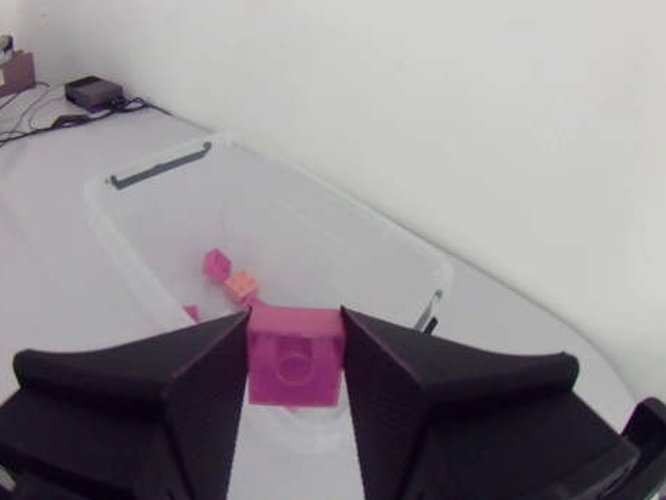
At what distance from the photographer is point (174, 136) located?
64.8cm

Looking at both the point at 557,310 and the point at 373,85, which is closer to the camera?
the point at 373,85

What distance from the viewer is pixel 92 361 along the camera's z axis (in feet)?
0.141

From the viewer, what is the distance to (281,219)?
0.335 meters

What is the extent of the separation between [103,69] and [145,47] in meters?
0.300

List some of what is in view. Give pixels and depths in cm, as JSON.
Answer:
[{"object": "pink brick", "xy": [295, 358], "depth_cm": 9.7}]

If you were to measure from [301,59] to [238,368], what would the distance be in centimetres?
56.3

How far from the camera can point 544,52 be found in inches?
12.78

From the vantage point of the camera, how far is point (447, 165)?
0.499 m

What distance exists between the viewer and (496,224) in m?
0.509

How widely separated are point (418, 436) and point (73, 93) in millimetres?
1122

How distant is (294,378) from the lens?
98mm

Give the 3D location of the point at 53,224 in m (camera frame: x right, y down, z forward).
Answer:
(-0.444, -0.035, 0.379)

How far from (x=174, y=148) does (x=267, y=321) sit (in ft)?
0.911

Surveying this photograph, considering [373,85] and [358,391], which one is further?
[373,85]

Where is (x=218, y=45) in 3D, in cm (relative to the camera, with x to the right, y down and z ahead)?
(-23.2, -43.0, 55.5)

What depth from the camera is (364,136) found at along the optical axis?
1.776ft

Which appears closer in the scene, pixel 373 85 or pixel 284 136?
pixel 373 85
